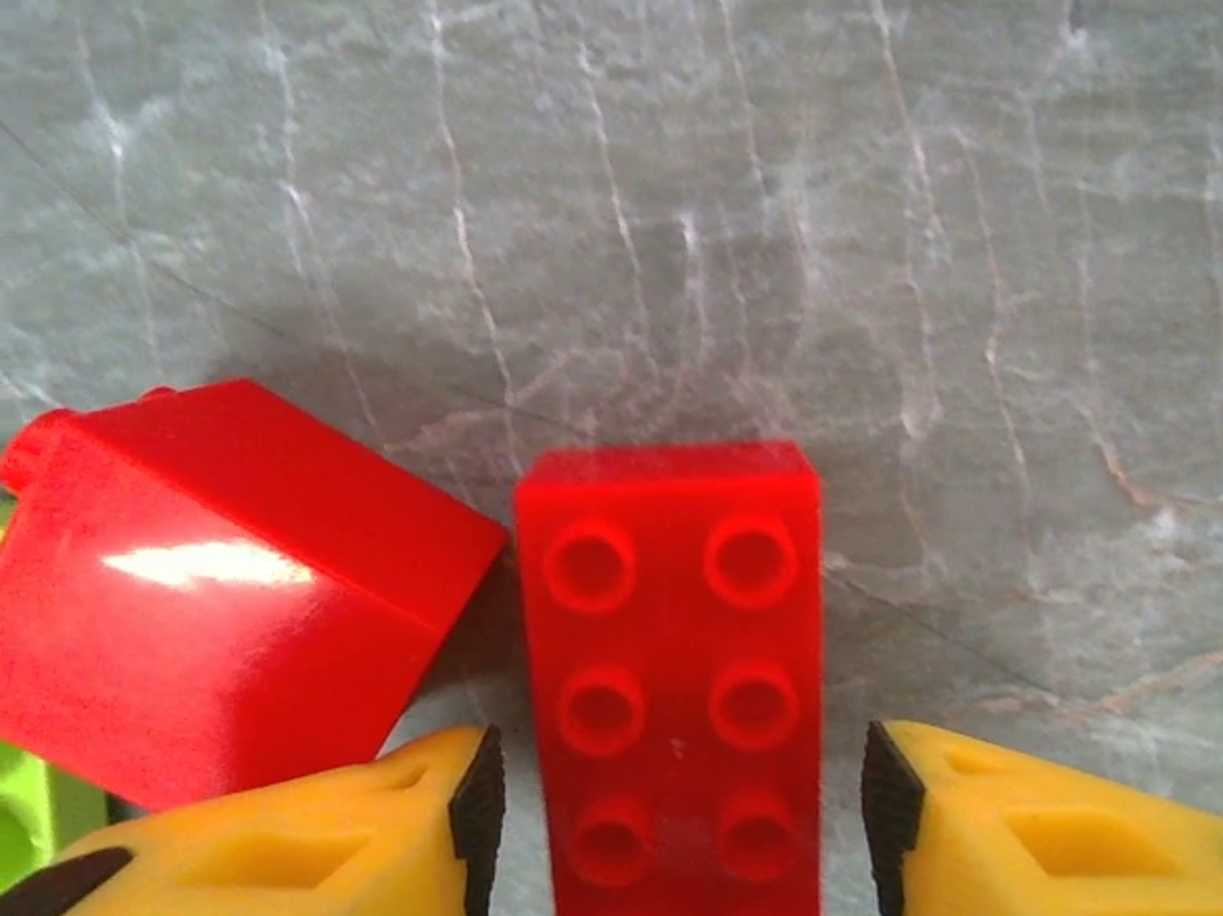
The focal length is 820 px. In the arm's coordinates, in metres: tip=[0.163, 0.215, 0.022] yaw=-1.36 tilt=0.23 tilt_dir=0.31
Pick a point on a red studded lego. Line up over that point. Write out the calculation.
Red studded lego: pixel (668, 668)
Where the gripper would land: (679, 758)
Offset right in the image: about -0.002 m
Offset up in the image: about 0.016 m
Image right, in the arm's axes = (cos(yaw), sin(yaw)) = (cos(-1.36), sin(-1.36)) = (0.209, -0.978)
Image up, in the arm's axes = (-sin(yaw), cos(yaw)) = (0.978, 0.209)
Move = offset right * image right + offset up * image up = -0.002 * (0.209, -0.978) + 0.016 * (0.978, 0.209) = (0.015, 0.005) m
Goal = tip + move = (0.163, 0.215) + (0.015, 0.005) = (0.178, 0.220) m
Distance to move = sqrt(0.015^2 + 0.005^2) = 0.016 m
Already lined up (within 0.02 m)? 0.016 < 0.02, so yes
